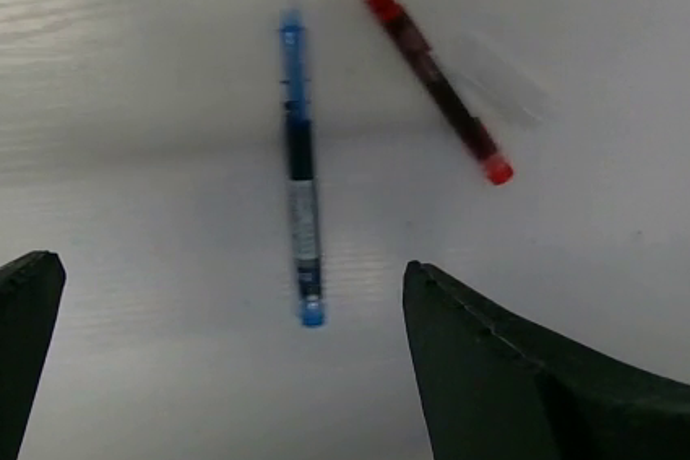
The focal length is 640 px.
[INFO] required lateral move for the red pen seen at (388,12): right
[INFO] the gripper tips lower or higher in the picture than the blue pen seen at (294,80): lower
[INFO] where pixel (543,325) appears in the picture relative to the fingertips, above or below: below
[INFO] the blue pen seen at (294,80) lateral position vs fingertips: right by 0.8 inches
